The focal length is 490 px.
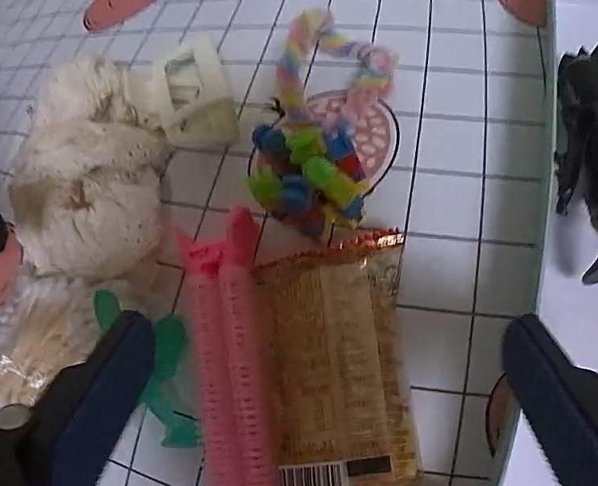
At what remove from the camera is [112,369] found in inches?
3.52

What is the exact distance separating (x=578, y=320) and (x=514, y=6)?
17.0cm

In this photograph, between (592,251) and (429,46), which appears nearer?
(592,251)

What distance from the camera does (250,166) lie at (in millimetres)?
216

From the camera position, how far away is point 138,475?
0.17 metres

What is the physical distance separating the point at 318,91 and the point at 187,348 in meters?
0.13

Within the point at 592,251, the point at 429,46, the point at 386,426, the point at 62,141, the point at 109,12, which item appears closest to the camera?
the point at 386,426

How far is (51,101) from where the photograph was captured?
20.6 cm

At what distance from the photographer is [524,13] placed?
219 mm

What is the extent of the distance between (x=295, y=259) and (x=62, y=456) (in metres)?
0.12

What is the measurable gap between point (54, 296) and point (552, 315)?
19.0 cm

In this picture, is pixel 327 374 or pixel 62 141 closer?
pixel 327 374

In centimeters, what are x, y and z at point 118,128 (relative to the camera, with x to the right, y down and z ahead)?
(-7.7, -4.7, 19.4)

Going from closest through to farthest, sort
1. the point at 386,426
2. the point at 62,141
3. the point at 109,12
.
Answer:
the point at 386,426 → the point at 62,141 → the point at 109,12

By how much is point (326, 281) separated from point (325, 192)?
0.098ft

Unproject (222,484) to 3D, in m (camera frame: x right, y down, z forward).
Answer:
(-0.024, 0.076, 0.141)

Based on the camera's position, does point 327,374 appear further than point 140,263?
No

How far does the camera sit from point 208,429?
14.9cm

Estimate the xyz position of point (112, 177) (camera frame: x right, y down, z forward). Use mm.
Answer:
(-78, -25, 194)

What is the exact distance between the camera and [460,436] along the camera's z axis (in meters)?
0.15

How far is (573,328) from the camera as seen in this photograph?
0.15m

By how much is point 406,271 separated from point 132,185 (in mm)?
115

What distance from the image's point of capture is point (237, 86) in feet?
0.79
